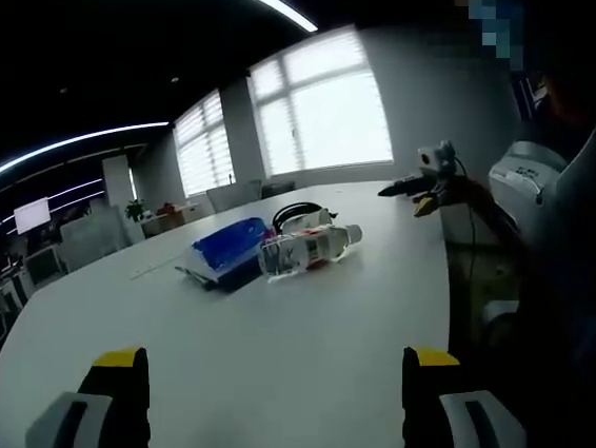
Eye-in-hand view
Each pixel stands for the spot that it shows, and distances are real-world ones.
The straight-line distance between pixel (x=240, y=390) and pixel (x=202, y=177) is 14.8 ft.
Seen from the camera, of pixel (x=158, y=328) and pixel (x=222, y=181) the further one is pixel (x=222, y=181).
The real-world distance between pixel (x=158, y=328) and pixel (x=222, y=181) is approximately 12.7 ft.
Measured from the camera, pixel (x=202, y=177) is 13.5 ft away.
